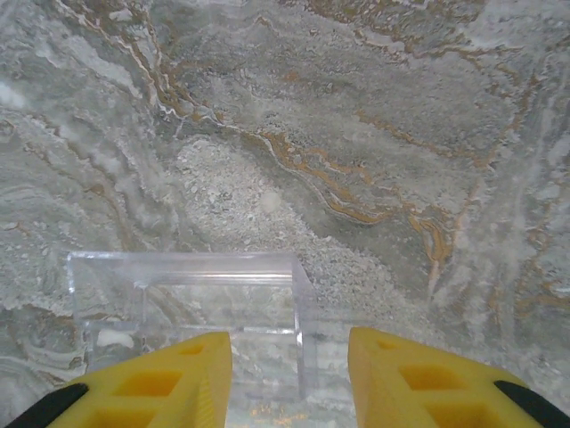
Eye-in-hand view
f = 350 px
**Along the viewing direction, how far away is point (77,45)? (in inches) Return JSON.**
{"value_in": 9.0}

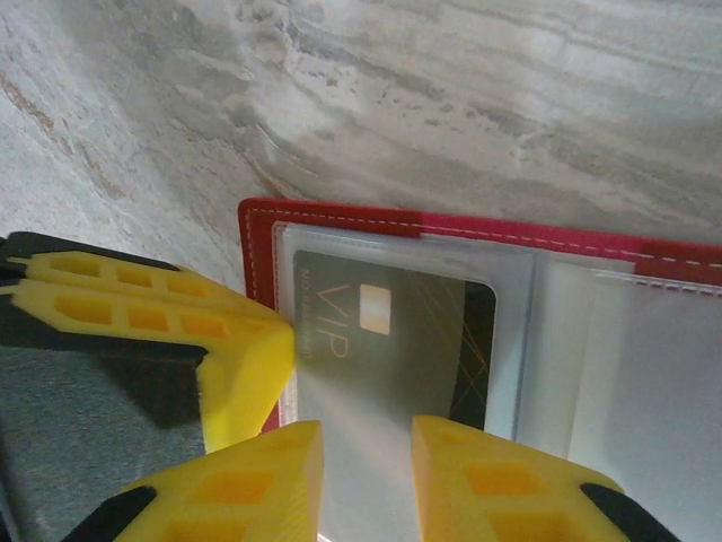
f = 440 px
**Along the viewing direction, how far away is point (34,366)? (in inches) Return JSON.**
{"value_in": 2.8}

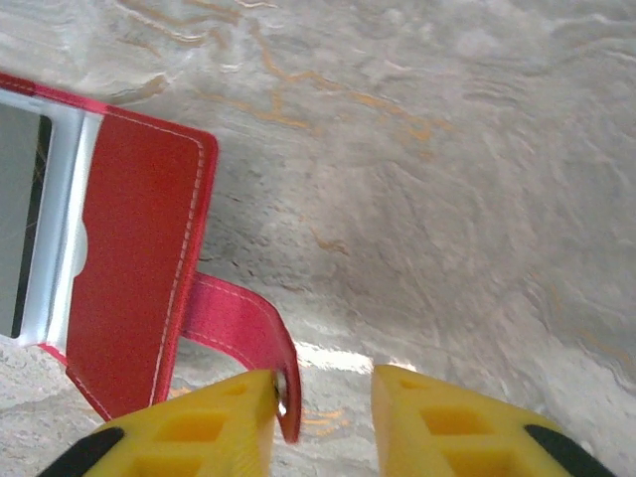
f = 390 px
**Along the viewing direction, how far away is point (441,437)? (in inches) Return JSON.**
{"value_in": 2.4}

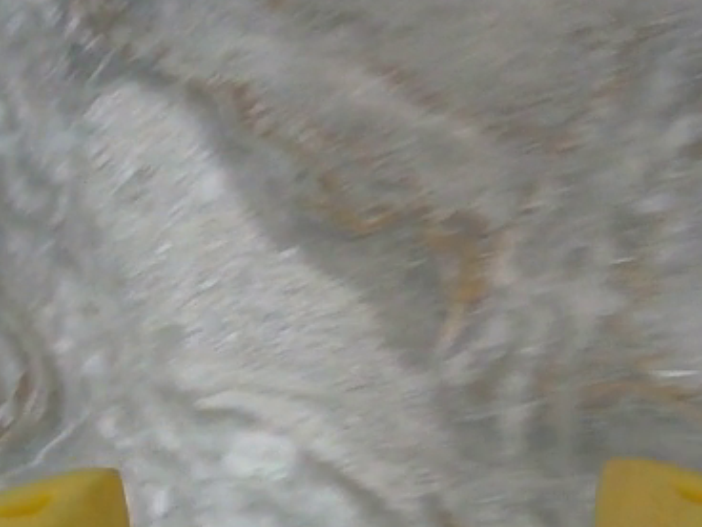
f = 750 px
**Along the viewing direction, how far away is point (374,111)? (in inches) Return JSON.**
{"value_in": 9.9}

